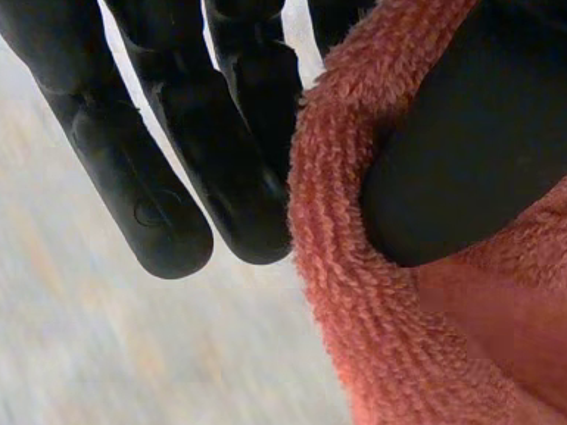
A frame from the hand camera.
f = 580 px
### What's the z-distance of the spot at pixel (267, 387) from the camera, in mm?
Around 579 mm

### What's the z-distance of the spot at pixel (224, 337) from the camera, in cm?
Around 60 cm

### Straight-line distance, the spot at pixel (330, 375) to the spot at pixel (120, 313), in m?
Around 0.23 m

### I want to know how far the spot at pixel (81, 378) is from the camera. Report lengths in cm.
Around 59 cm

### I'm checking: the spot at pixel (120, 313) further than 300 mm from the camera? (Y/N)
Y

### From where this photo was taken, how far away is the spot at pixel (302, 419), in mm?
Around 567 mm

